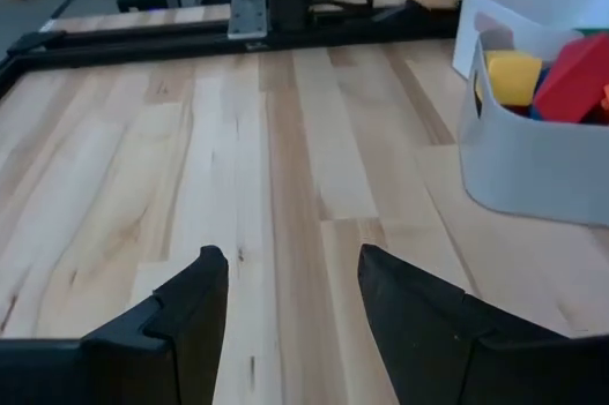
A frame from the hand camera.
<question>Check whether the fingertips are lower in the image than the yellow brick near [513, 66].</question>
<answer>yes</answer>
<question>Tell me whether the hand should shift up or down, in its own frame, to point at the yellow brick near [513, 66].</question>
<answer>up</answer>
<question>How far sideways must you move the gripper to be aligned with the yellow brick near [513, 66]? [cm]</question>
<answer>right by 17.1</answer>
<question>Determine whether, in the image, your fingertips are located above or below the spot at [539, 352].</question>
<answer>above</answer>
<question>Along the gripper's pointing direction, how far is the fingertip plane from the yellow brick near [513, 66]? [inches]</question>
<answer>7.3</answer>
